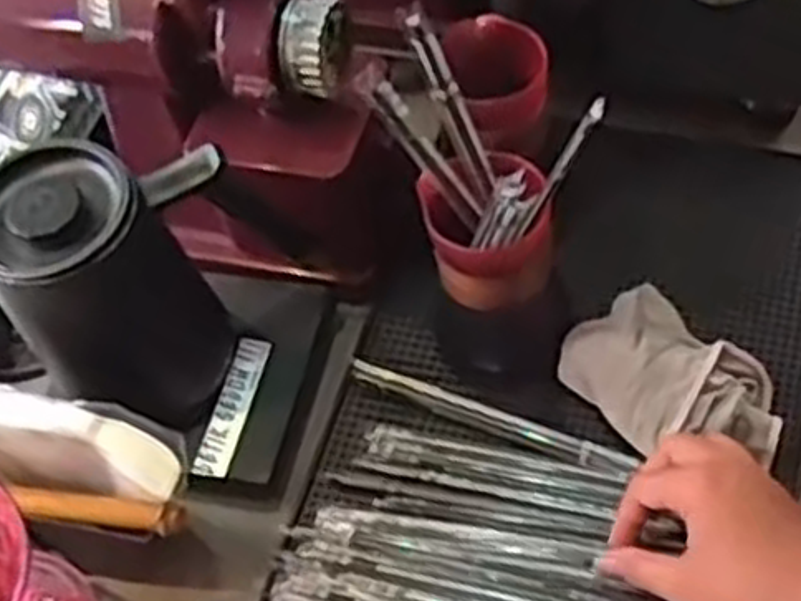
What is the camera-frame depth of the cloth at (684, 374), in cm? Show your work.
Opposite edges: (574, 326), (773, 466)
True size across the view ~ 14.8 cm
Size in pixels = sqrt((773 - 574)**2 + (466 - 326)**2) = 243 px
Focal length ~ 1110 px
Distance from the camera = focal length * true size / size in pixels = 1110 * 14.8 / 243 = 67.6 cm
